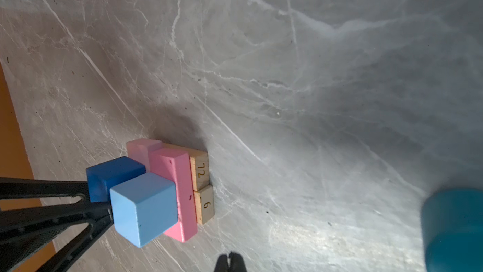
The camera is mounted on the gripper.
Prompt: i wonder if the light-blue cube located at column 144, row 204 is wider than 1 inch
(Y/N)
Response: Y

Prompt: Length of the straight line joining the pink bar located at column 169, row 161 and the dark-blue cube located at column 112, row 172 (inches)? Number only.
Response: 1.7

